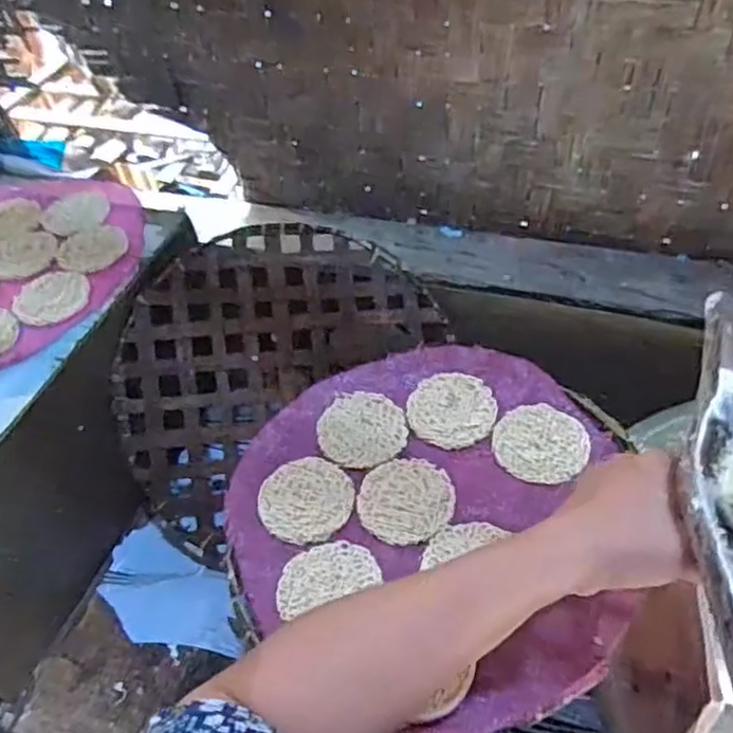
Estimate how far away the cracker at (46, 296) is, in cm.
72.8
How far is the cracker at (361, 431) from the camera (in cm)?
61.0
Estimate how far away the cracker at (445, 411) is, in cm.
61.3
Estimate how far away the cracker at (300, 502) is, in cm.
56.7
